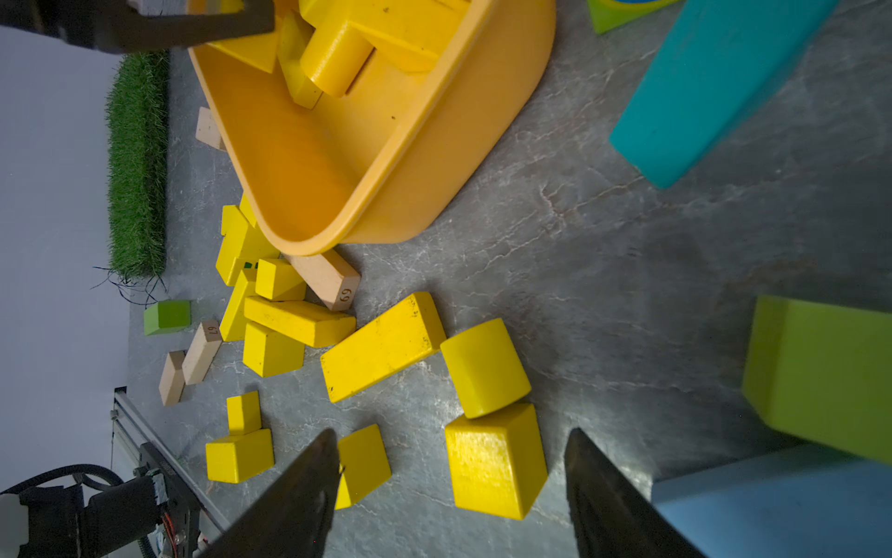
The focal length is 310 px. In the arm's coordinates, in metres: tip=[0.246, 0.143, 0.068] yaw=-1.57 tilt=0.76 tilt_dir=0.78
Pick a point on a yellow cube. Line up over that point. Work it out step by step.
Yellow cube: pixel (490, 380)
Spot straight below the gripper: (493, 417)
Offset right in the picture: about -0.002 m
Offset up in the picture: about 0.012 m
Picture right, in the arm's axes = (cos(yaw), sin(yaw)) = (cos(-1.57), sin(-1.57)) = (0.001, -1.000)
Picture up, in the arm's axes = (-sin(yaw), cos(yaw)) = (1.000, 0.001)
Move = offset right * picture right + offset up * picture up = -0.002 * (0.001, -1.000) + 0.012 * (1.000, 0.001) = (0.012, 0.002) m
Goal = tip + move = (0.246, 0.143) + (0.012, 0.002) = (0.258, 0.145) m
Length of the move = sqrt(0.012^2 + 0.002^2) = 0.012 m
Lined up to begin with (within 0.02 m)? 0.012 < 0.02, so yes
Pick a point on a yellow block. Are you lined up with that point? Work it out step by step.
Yellow block: pixel (404, 335)
Spot straight below the gripper: (493, 417)
Offset right in the picture: about -0.057 m
Offset up in the picture: about 0.022 m
Picture right, in the arm's axes = (cos(yaw), sin(yaw)) = (cos(-1.57), sin(-1.57)) = (0.001, -1.000)
Picture up, in the arm's axes = (-sin(yaw), cos(yaw)) = (1.000, 0.001)
Move = offset right * picture right + offset up * picture up = -0.057 * (0.001, -1.000) + 0.022 * (1.000, 0.001) = (0.022, 0.057) m
Goal = tip + move = (0.246, 0.143) + (0.022, 0.057) = (0.268, 0.200) m
Length of the move = sqrt(0.022^2 + 0.057^2) = 0.061 m
Lined up (within 0.02 m)? 0.061 >= 0.02, so no
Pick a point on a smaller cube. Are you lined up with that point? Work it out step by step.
Smaller cube: pixel (239, 456)
Spot straight below the gripper: (493, 417)
Offset right in the picture: about -0.220 m
Offset up in the picture: about -0.077 m
Picture right, in the arm's axes = (cos(yaw), sin(yaw)) = (cos(-1.57), sin(-1.57)) = (0.001, -1.000)
Picture up, in the arm's axes = (-sin(yaw), cos(yaw)) = (1.000, 0.001)
Move = offset right * picture right + offset up * picture up = -0.220 * (0.001, -1.000) + (-0.077) * (1.000, 0.001) = (-0.077, 0.220) m
Goal = tip + move = (0.246, 0.143) + (-0.077, 0.220) = (0.169, 0.363) m
Length of the move = sqrt((-0.077)^2 + 0.220^2) = 0.233 m
Lined up (within 0.02 m)? 0.233 >= 0.02, so no
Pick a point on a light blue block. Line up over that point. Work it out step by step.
Light blue block: pixel (729, 55)
Spot straight below the gripper: (493, 417)
Offset right in the picture: about 0.071 m
Offset up in the picture: about 0.104 m
Picture right, in the arm's axes = (cos(yaw), sin(yaw)) = (cos(-1.57), sin(-1.57)) = (0.001, -1.000)
Picture up, in the arm's axes = (-sin(yaw), cos(yaw)) = (1.000, 0.001)
Move = offset right * picture right + offset up * picture up = 0.071 * (0.001, -1.000) + 0.104 * (1.000, 0.001) = (0.104, -0.071) m
Goal = tip + move = (0.246, 0.143) + (0.104, -0.071) = (0.350, 0.072) m
Length of the move = sqrt(0.104^2 + (-0.071)^2) = 0.126 m
Lined up to begin with (within 0.02 m)? 0.126 >= 0.02, so no
